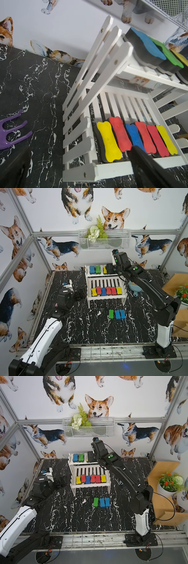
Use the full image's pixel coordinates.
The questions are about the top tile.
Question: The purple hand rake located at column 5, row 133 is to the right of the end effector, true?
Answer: No.

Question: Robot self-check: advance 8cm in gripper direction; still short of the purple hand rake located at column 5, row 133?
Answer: Yes.

